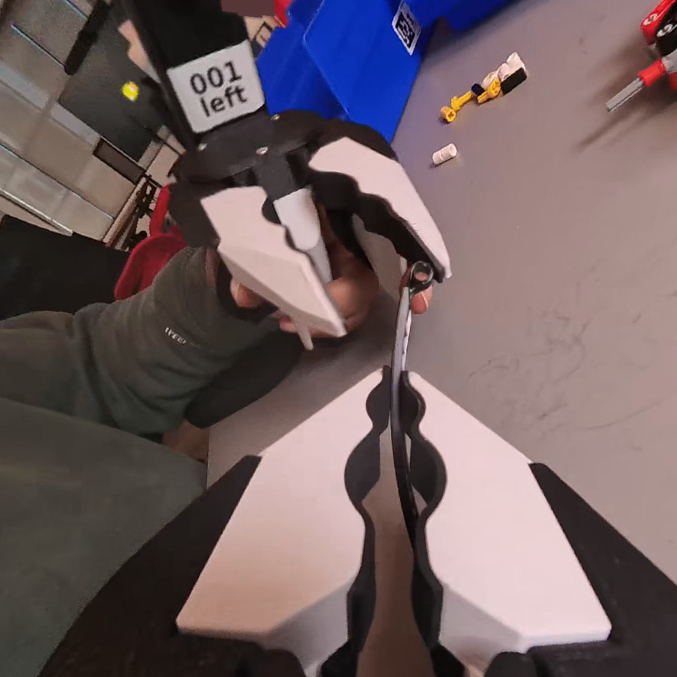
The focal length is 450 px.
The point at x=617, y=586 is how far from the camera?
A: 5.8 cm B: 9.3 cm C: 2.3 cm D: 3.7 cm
A
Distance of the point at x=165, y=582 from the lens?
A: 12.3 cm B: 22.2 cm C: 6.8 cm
C
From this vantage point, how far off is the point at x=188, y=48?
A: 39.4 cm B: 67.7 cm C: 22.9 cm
C
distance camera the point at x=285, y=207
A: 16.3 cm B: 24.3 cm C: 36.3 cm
B
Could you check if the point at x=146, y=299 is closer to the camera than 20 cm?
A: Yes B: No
B
